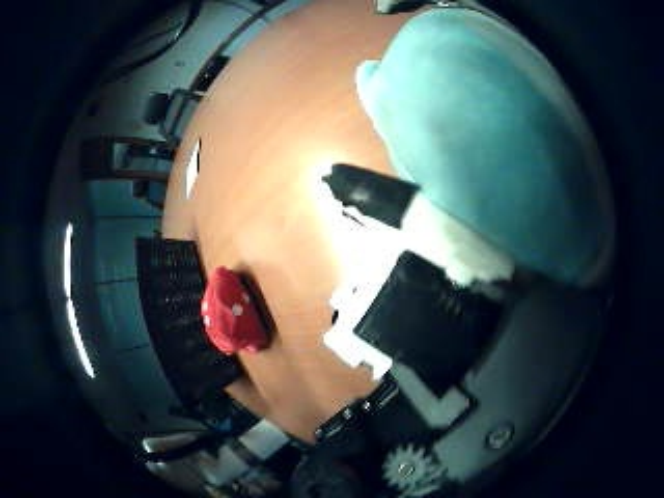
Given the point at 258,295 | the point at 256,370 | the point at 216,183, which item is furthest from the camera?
the point at 216,183

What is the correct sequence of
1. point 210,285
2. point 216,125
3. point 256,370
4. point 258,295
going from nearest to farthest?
1. point 210,285
2. point 258,295
3. point 256,370
4. point 216,125

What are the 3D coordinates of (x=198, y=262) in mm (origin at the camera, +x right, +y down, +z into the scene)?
(-284, 39, 270)

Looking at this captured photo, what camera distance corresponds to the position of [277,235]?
140 millimetres

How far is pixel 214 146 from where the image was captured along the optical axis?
229 mm

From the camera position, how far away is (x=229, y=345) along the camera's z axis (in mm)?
114

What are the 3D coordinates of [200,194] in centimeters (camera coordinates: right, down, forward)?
(-27.5, -10.7, 25.9)

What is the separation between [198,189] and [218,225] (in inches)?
6.73

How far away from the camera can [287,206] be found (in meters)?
0.132

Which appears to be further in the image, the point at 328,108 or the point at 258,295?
the point at 258,295

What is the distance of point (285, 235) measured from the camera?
0.134 metres

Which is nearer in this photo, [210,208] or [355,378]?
[355,378]

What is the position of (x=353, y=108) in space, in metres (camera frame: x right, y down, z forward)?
(0.019, -0.108, 0.097)

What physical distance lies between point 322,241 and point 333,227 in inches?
0.54

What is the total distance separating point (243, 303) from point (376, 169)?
0.537ft

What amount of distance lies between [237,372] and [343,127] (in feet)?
1.307

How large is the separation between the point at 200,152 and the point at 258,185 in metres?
0.339

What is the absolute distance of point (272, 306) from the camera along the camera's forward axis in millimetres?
149

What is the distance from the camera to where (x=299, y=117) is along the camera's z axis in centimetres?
12.3

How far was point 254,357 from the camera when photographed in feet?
0.600

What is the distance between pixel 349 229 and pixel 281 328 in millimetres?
124

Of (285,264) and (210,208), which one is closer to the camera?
(285,264)

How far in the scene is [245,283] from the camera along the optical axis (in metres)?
0.171
